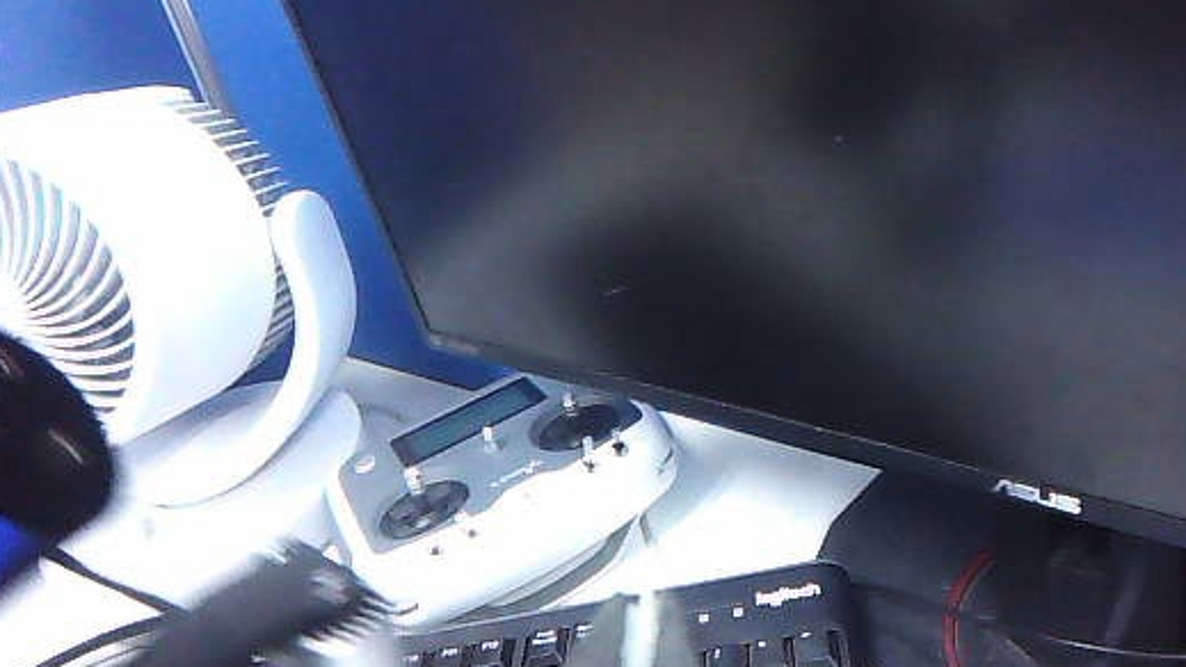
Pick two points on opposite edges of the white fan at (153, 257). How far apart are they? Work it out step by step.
True size ~ 23.8 cm
Edge pixels: (28, 108), (296, 428)
Size in pixels = sqrt((296 - 28)**2 + (428 - 108)**2) = 417 px
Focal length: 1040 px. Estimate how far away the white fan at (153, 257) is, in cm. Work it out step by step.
Depth = focal length * true size / size in pixels = 1040 * 23.8 / 417 = 59.4 cm
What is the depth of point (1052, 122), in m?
0.27
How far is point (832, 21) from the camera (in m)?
0.29
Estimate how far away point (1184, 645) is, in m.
0.41
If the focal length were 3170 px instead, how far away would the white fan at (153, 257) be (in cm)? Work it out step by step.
Depth = focal length * true size / size in pixels = 3170 * 23.8 / 417 = 180.9 cm
